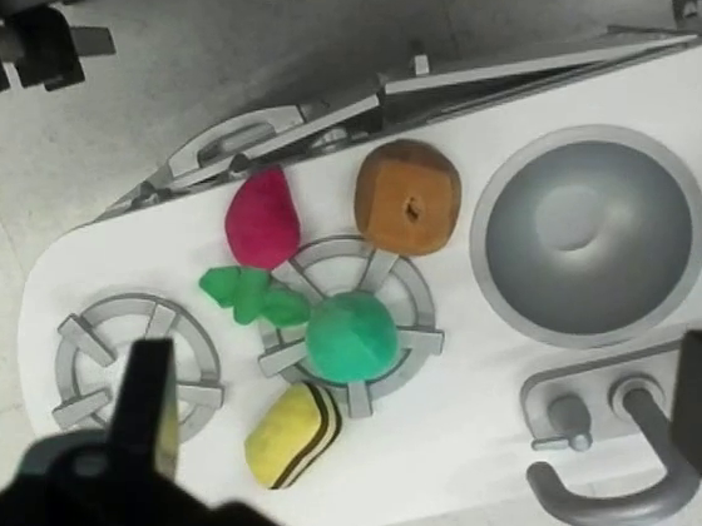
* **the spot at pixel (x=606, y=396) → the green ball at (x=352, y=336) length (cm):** 19.3
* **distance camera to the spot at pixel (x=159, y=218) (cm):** 68.6
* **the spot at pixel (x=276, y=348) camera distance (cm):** 70.0
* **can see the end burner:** yep
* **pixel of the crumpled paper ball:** no crumpled paper ball in view
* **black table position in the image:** not visible
